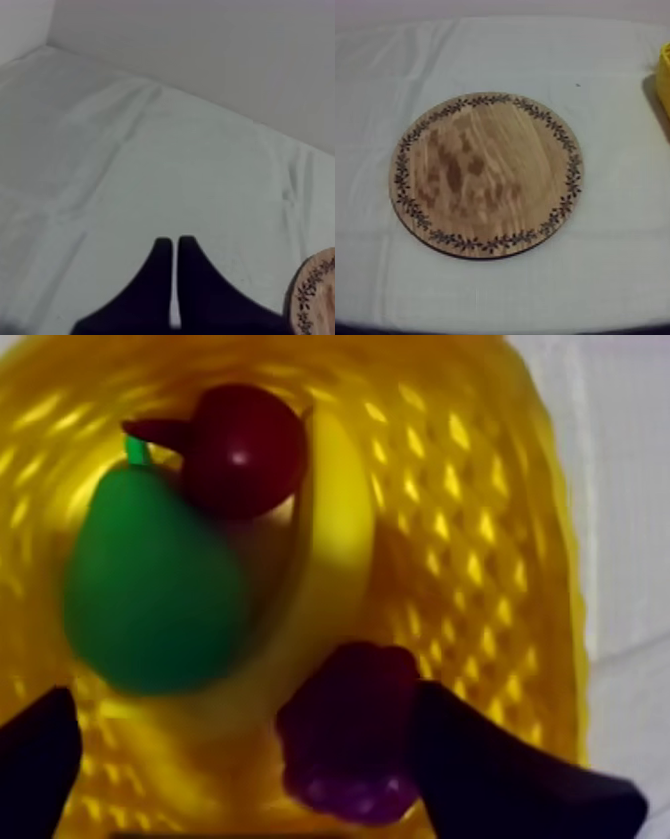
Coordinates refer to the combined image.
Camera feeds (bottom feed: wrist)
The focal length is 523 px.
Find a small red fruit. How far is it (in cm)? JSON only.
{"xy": [241, 449], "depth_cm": 15.6}
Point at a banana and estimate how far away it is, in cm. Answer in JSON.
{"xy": [335, 563], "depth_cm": 18.2}
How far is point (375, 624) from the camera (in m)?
0.20
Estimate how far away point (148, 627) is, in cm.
15.8
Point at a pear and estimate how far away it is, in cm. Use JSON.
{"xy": [150, 582], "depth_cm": 15.7}
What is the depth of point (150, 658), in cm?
16.2
